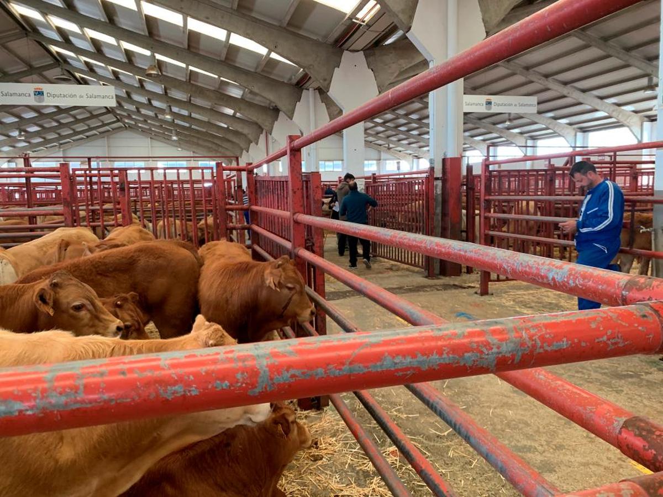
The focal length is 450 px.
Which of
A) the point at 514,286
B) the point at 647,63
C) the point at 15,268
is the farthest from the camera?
the point at 647,63

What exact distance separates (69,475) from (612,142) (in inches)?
1142

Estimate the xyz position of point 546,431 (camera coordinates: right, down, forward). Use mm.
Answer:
(1442, 1223, 3006)

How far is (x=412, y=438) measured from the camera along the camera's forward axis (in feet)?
9.69

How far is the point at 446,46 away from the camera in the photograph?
316 inches

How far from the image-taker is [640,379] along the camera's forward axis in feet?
12.3

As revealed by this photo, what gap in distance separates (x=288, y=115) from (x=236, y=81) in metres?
2.07

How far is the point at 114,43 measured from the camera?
53.5 feet

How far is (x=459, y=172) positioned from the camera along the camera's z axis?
809cm

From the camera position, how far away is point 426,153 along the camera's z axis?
33.4 meters

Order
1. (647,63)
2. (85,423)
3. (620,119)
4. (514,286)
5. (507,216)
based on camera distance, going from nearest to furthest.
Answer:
1. (85,423)
2. (507,216)
3. (514,286)
4. (647,63)
5. (620,119)

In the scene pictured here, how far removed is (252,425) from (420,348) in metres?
1.44

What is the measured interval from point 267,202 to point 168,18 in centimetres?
1029

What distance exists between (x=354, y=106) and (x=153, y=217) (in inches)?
265

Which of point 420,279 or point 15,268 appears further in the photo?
point 420,279

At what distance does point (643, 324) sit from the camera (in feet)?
2.32

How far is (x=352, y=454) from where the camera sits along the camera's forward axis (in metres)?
2.79

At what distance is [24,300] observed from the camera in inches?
115

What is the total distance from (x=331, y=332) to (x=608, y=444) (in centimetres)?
288

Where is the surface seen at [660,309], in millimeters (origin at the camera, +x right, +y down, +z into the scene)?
(532, 99, 726)

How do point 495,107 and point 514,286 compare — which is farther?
point 495,107

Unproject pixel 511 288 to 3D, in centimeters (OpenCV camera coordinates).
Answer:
(284, 63, 707)
